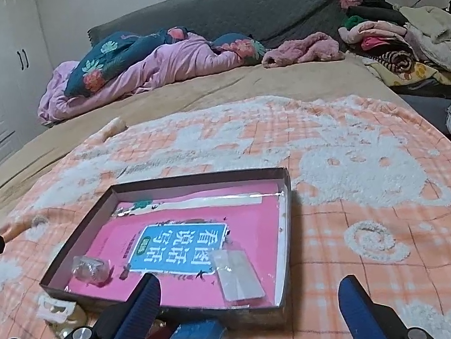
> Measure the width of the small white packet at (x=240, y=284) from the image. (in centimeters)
3.9 cm
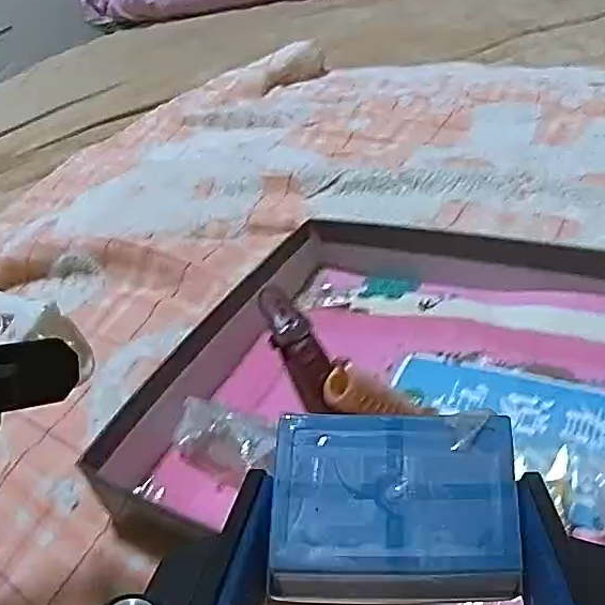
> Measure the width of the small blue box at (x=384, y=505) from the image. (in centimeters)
4.1 cm
